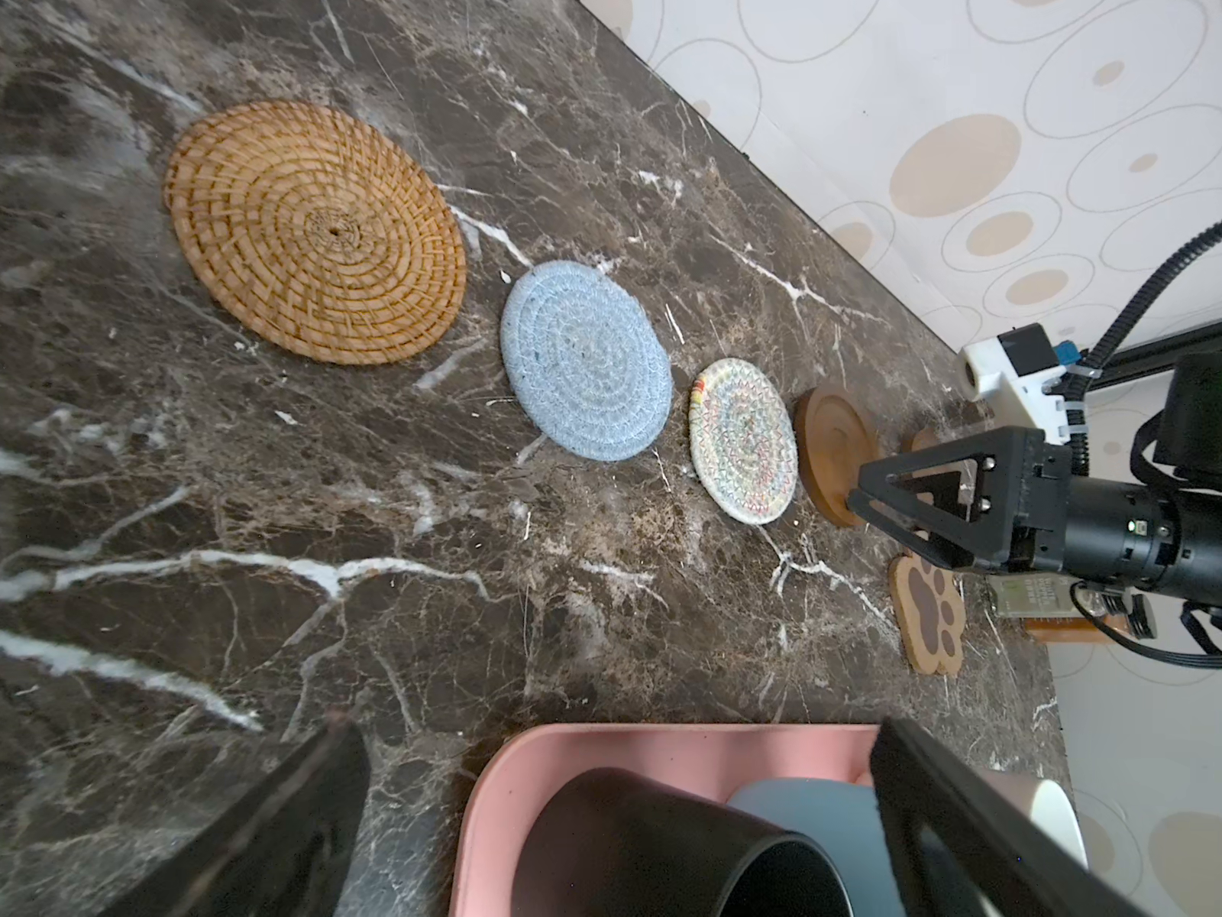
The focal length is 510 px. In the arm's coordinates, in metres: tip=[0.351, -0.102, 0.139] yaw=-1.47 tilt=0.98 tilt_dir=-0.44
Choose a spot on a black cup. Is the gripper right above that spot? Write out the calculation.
Black cup: pixel (656, 850)
Going straight down, the gripper lands at: (404, 702)
Gap right in the image ~ 0.063 m
Gap up in the image ~ -0.040 m
Image right, in the arm's axes = (cos(yaw), sin(yaw)) = (cos(-1.47), sin(-1.47)) = (0.101, -0.995)
Image up, in the arm's axes = (-sin(yaw), cos(yaw)) = (0.995, 0.101)
Move = gap right * image right + gap up * image up = 0.063 * (0.101, -0.995) + (-0.040) * (0.995, 0.101) = (-0.033, -0.067) m
Goal = tip + move = (0.351, -0.102) + (-0.033, -0.067) = (0.318, -0.169) m
Length of the move = sqrt((-0.033)**2 + (-0.067)**2) = 0.075 m
Lined up (within 0.02 m)? 0.075 >= 0.02, so no
